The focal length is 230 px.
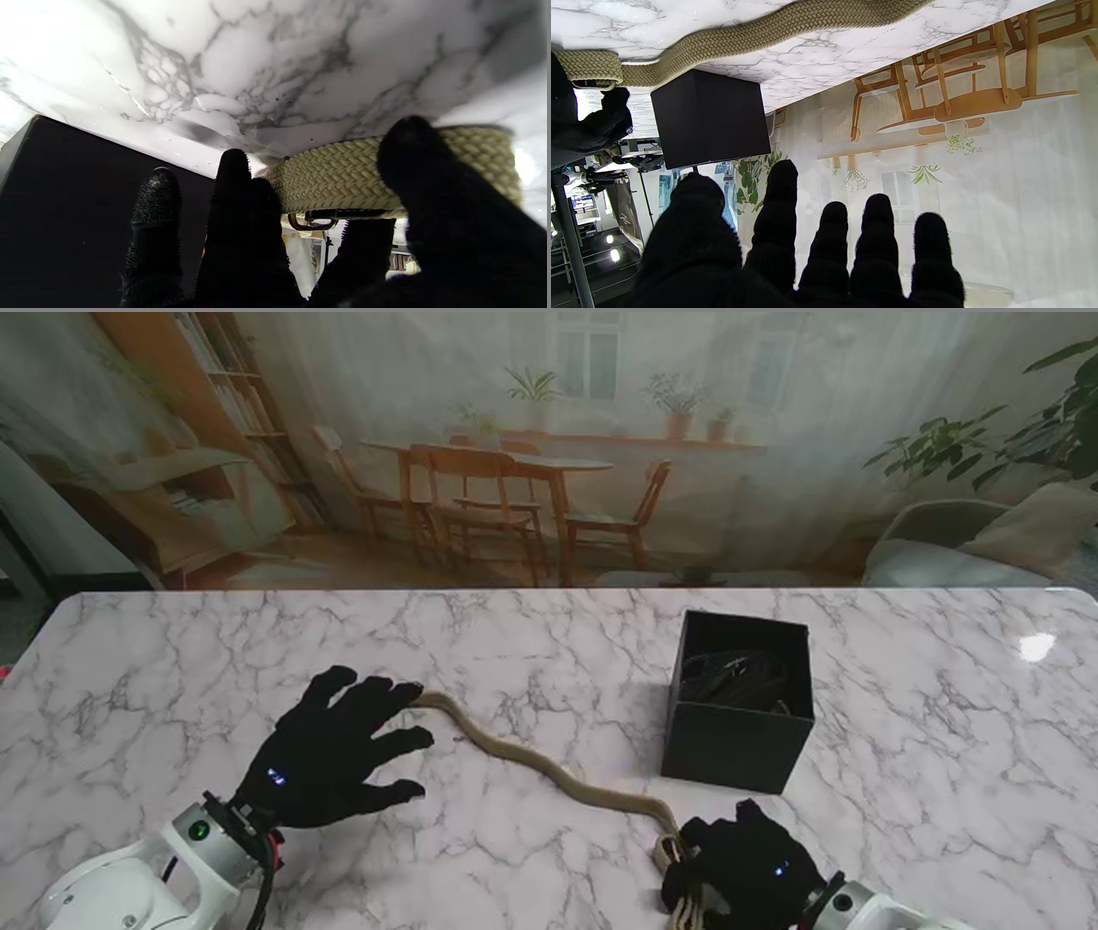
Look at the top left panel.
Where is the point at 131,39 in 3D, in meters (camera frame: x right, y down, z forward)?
(-0.041, -0.036, 0.070)

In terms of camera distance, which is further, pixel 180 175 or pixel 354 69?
pixel 180 175

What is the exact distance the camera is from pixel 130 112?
0.381 feet

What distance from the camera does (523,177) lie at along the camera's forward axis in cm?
13.2

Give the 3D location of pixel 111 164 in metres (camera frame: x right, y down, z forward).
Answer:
(-0.109, 0.005, 0.161)

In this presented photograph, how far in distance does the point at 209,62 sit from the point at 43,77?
0.078m

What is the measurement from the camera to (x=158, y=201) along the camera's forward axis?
0.331ft

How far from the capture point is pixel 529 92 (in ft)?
0.229

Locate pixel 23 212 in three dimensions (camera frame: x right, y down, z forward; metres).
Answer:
(-0.133, 0.030, 0.125)

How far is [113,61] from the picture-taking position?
0.265ft

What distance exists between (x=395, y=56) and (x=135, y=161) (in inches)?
6.92

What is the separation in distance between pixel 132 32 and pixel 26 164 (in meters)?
0.118

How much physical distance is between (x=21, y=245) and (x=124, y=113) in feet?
0.299

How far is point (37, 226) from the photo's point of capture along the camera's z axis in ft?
0.421

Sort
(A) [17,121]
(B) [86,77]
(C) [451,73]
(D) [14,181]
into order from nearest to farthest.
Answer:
(C) [451,73] → (B) [86,77] → (D) [14,181] → (A) [17,121]

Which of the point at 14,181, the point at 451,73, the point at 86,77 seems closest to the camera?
the point at 451,73

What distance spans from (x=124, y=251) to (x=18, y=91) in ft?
0.368

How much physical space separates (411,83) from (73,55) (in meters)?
0.115

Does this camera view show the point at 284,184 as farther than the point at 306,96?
Yes

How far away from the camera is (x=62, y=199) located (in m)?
0.138

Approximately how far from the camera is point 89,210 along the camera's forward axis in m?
0.149

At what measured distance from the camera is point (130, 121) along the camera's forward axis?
126 millimetres
